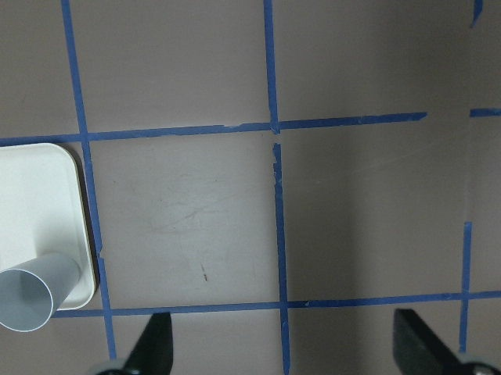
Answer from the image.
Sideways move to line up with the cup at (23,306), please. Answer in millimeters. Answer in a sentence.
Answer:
The lateral move that lines the hand up with the cup at (23,306) is 292mm left.
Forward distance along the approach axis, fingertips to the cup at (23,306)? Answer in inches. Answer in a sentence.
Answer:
Along the tool axis, the cup at (23,306) sits beyond the tool tip by 10.4in.
